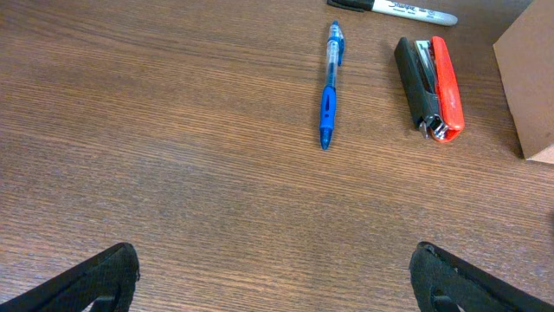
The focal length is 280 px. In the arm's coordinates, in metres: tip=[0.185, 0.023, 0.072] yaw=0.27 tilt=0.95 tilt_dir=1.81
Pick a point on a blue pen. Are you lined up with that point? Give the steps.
Blue pen: at (329, 87)
Where the gripper would land if lowered vertically: (270, 278)
Gap right in the image ≈ 0.045 m
Gap up in the image ≈ 0.145 m
Image right, in the arm's axes = (cos(yaw), sin(yaw)) = (cos(0.27), sin(0.27)) = (0.964, 0.267)
Image up, in the arm's axes = (-sin(yaw), cos(yaw)) = (-0.267, 0.964)
Move = gap right × image right + gap up × image up = 0.045 × (0.964, 0.267) + 0.145 × (-0.267, 0.964) = (0.005, 0.152) m
Goal = tip + move = (0.185, 0.023) + (0.005, 0.152) = (0.190, 0.175) m
Length of the move = √(0.005² + 0.152²) = 0.152 m
Lined up (within 0.02 m)? 0.152 ≥ 0.02, so no
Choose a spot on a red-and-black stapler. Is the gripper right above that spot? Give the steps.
Red-and-black stapler: at (432, 87)
Where the gripper would land if lowered vertically: (270, 278)
Gap right in the image ≈ 0.128 m
Gap up in the image ≈ 0.142 m
Image right, in the arm's axes = (cos(yaw), sin(yaw)) = (cos(0.27), sin(0.27)) = (0.964, 0.267)
Image up, in the arm's axes = (-sin(yaw), cos(yaw)) = (-0.267, 0.964)
Move = gap right × image right + gap up × image up = 0.128 × (0.964, 0.267) + 0.142 × (-0.267, 0.964) = (0.085, 0.171) m
Goal = tip + move = (0.185, 0.023) + (0.085, 0.171) = (0.270, 0.194) m
Length of the move = √(0.085² + 0.171²) = 0.191 m
Lined up (within 0.02 m)? 0.191 ≥ 0.02, so no
